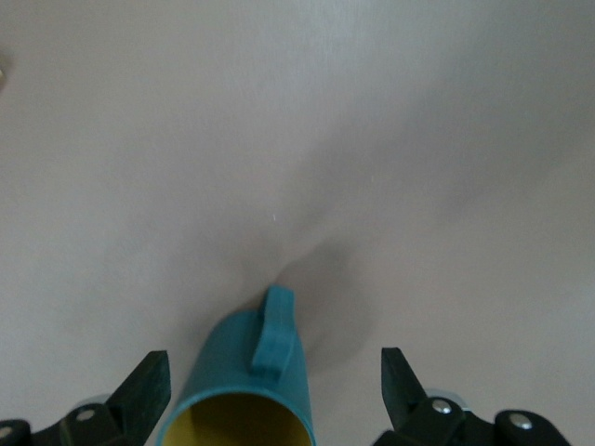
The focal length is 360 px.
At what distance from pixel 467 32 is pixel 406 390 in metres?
0.223

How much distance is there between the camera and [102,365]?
26.2 centimetres

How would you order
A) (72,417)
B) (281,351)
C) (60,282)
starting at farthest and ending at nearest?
(60,282) → (281,351) → (72,417)

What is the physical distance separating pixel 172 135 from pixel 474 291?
0.788 ft

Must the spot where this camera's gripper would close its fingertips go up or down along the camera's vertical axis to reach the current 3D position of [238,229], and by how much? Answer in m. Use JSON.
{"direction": "up", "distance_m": 0.057}

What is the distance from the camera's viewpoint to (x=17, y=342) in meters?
0.256

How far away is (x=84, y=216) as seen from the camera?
0.806 feet

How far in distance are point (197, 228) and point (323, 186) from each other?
9.2 cm

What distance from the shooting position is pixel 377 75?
23.3 centimetres

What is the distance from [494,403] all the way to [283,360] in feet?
0.673

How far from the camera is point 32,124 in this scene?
233 millimetres

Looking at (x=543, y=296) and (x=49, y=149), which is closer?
(x=49, y=149)

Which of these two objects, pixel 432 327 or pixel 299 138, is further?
pixel 432 327

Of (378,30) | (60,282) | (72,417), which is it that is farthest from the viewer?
(60,282)

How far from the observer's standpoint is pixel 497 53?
232 millimetres

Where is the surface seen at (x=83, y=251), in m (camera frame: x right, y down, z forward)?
(-0.152, 0.019, 0.250)

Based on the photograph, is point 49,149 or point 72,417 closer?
point 72,417

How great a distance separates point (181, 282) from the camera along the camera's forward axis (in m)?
0.256

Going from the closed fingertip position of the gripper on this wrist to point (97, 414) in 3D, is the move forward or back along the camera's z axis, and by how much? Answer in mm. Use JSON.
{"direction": "back", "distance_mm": 61}

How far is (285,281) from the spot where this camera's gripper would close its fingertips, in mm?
95

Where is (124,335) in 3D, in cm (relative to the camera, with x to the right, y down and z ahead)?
(-12.8, 8.1, 26.0)

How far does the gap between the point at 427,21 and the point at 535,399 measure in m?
0.292

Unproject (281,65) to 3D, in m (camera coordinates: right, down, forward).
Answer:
(-0.012, -0.102, 0.230)

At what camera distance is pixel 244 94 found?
233 mm

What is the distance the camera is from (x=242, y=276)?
0.840ft

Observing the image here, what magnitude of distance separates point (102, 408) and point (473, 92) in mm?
260

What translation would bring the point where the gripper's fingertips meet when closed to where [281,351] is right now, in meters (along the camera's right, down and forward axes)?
(0.002, 0.003, 0.012)
